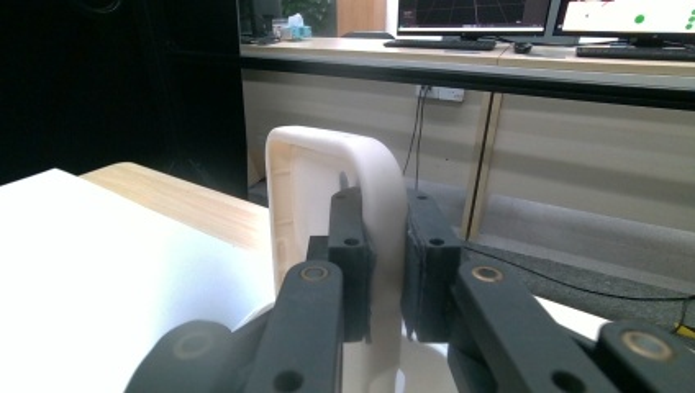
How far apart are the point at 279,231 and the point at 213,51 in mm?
1259

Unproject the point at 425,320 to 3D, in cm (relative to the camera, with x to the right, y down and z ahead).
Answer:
(1.7, 2.7, 7.8)

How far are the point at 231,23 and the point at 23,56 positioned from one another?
0.657m

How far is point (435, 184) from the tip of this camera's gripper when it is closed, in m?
1.379

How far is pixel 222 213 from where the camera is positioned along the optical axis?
46.5 centimetres

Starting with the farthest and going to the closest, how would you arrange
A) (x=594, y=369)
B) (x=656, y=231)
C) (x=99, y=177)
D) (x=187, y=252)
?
(x=656, y=231), (x=99, y=177), (x=187, y=252), (x=594, y=369)

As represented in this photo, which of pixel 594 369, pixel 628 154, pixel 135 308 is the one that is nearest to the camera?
pixel 594 369

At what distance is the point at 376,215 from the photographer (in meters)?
0.088

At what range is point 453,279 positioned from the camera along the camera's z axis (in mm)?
76

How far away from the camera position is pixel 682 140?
100.8cm

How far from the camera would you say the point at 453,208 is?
1493mm

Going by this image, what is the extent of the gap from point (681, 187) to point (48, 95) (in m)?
2.037

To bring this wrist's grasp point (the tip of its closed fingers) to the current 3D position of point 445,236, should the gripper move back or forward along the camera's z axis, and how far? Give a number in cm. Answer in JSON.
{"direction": "back", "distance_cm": 3.3}

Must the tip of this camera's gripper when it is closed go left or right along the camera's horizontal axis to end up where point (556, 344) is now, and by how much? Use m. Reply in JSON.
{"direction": "right", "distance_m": 0.022}

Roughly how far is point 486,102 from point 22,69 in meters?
1.515

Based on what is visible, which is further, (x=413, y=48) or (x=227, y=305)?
(x=413, y=48)

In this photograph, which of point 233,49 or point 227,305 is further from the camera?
point 233,49

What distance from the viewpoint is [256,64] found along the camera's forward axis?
1.183m

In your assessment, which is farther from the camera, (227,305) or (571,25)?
(571,25)

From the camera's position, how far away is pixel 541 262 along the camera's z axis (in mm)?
1403

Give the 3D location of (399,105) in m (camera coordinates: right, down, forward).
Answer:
(0.198, -0.341, 1.351)

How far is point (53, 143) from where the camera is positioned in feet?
4.063

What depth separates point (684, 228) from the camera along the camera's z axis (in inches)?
43.70

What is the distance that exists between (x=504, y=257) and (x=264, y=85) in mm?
1277

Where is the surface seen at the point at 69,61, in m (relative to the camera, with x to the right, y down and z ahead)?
(-0.962, -0.466, 1.226)

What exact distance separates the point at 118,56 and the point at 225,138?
50.0cm

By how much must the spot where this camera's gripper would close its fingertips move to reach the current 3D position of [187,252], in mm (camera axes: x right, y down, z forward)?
(-169, 51, 245)
